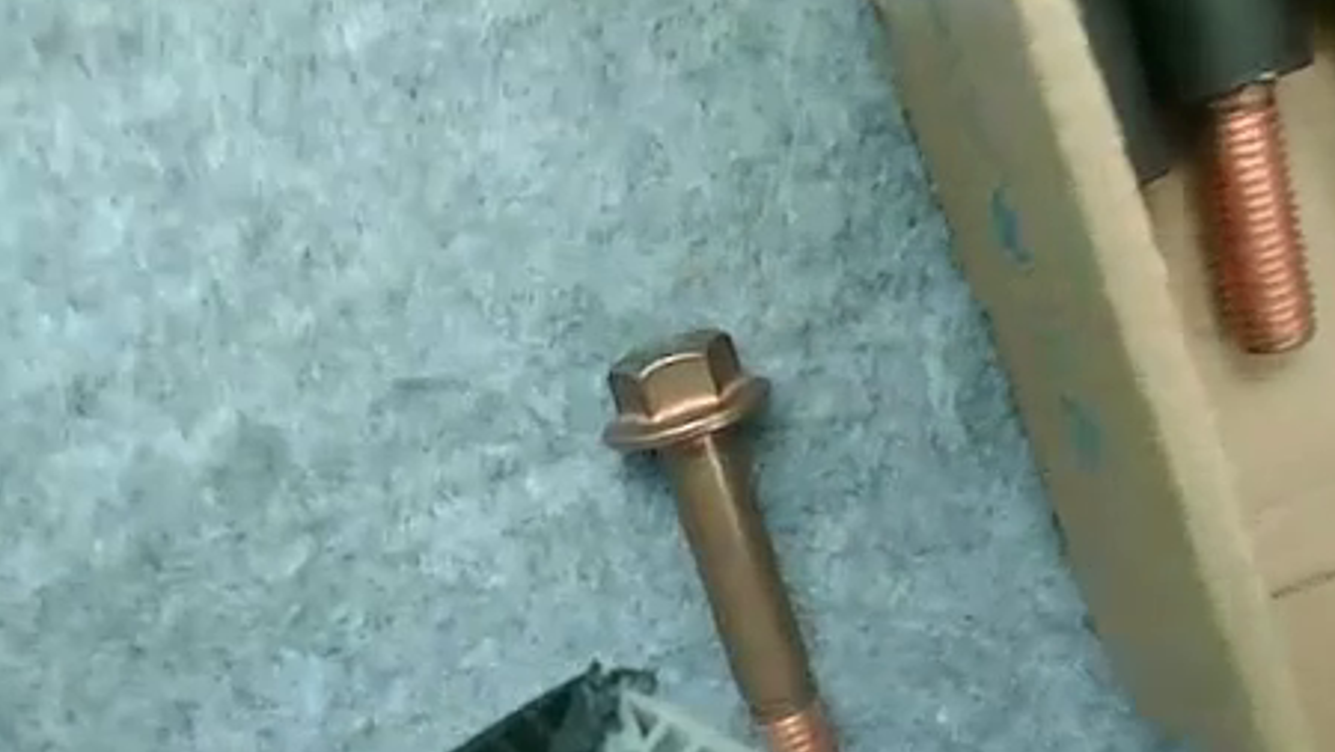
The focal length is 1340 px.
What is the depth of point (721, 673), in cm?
17.5
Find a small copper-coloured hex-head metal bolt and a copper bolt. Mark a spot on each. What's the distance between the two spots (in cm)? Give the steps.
Small copper-coloured hex-head metal bolt: at (682, 393), depth ≈ 15.4 cm
Copper bolt: at (1265, 289), depth ≈ 15.6 cm
Gap across the image ≈ 6.9 cm
Depth gap = 15.6 − 15.4 = 0.2 cm
Total distance = √(gap across the image² + depth gap²) = √(6.9² + 0.2²) = 6.9 cm
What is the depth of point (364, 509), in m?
0.170
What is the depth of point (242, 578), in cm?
17.1
